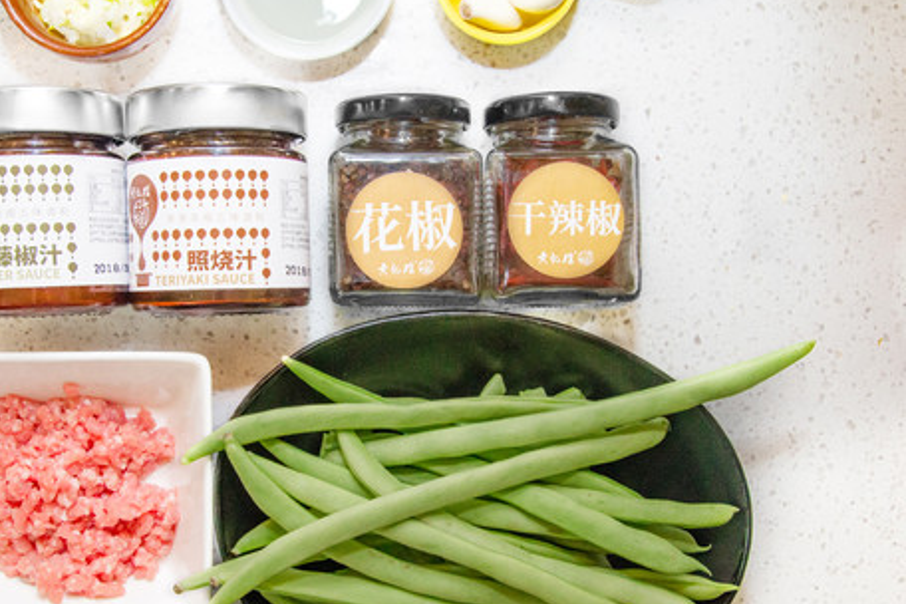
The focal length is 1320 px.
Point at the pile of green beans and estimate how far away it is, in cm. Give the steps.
Pixel: (481, 527)
Edges: (189, 455), (732, 587)
Apparent size = sqrt((732 - 189)^2 + (587 - 455)^2) = 559 px
Real size: about 20.9 cm
Distance = focal length * real size / apparent size = 1320 * 20.9 / 559 = 49.4 cm
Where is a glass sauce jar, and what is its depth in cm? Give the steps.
Pixel: (34, 201)
Edges: (26, 88), (44, 312)
Apparent size = sqrt((44 - 26)^2 + (312 - 88)^2) = 225 px
Real size: about 8.5 cm
Distance = focal length * real size / apparent size = 1320 * 8.5 / 225 = 49.9 cm
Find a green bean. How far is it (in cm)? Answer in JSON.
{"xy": [426, 503], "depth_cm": 48.6}
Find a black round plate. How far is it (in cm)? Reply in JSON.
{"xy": [461, 368], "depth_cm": 52.6}
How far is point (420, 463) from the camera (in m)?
0.51
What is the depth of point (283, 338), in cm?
55.7
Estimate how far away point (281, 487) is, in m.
0.50
